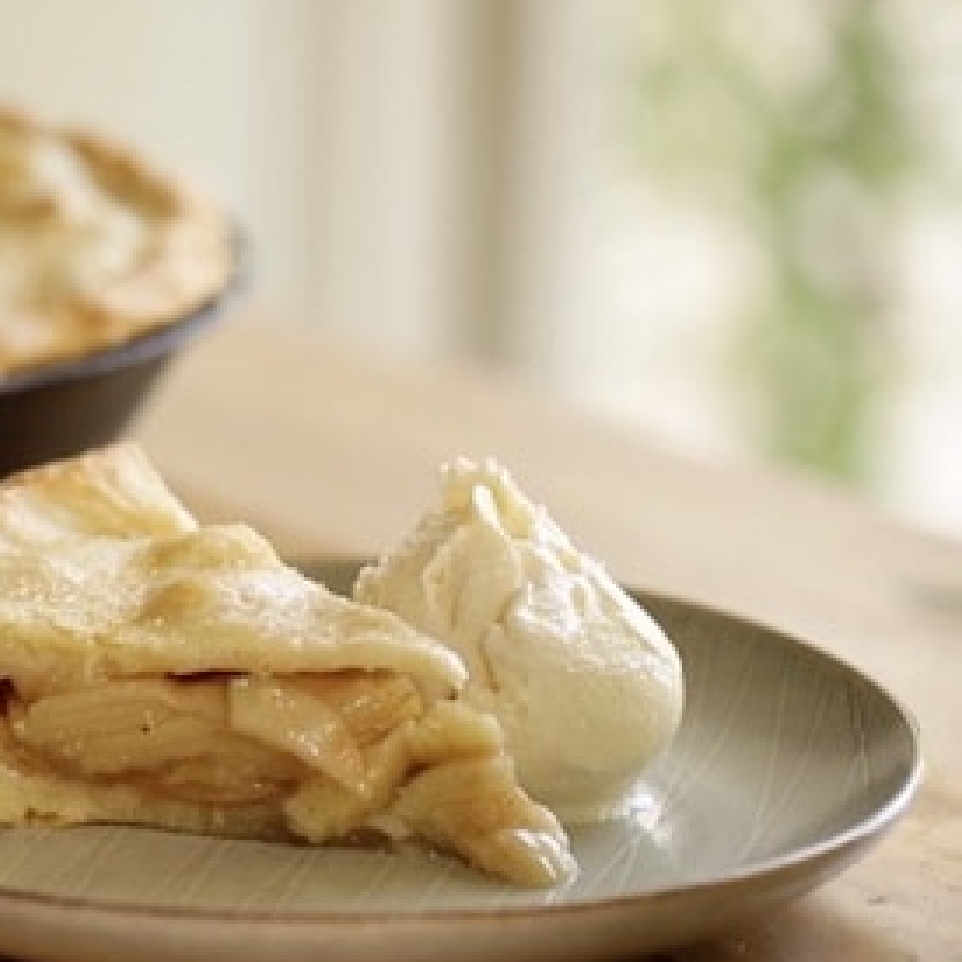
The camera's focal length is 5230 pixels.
[request] How far into the scene is the scoop of vanilla ice cream near (536, 638), counting from the camera in millimetres? Digits only.
[reply] 844
[request] Depth reading at the slice of apple pie near (166, 676) in millimetres? Digits only.
[reply] 851
[request] Depth estimate for the white ceramic plate near (327, 911), please. Report lengths in millimetres. Digits only.
[reply] 808
[request] Camera distance of the spot at pixel (106, 379) in millimetres? Digits only.
[reply] 1059
